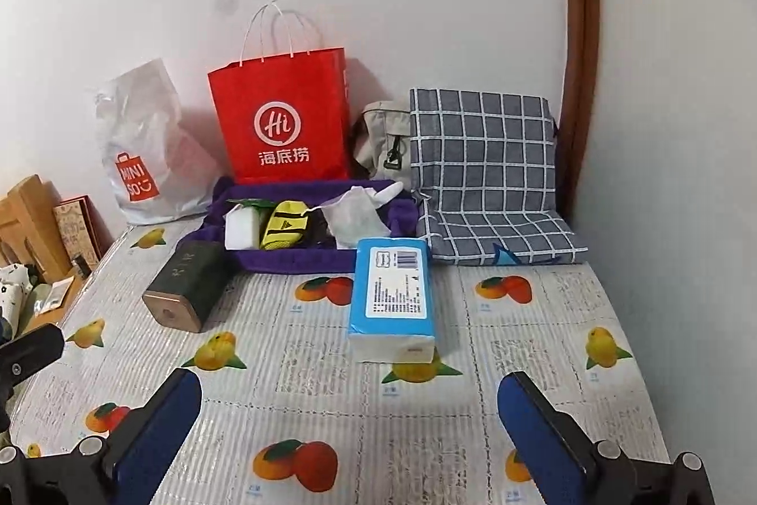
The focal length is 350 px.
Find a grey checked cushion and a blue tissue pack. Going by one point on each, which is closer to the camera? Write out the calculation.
Grey checked cushion: at (483, 151), depth: about 53.1 cm
Blue tissue pack: at (392, 315), depth: about 36.1 cm
Compare the depths: 36.1 < 53.1
Closer to the camera: blue tissue pack
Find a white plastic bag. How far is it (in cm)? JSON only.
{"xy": [161, 176], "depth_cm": 55.5}
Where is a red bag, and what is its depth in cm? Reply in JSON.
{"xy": [281, 107], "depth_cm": 55.1}
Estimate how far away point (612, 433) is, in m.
0.27
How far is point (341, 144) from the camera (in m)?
0.60
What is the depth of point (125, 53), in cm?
55.7
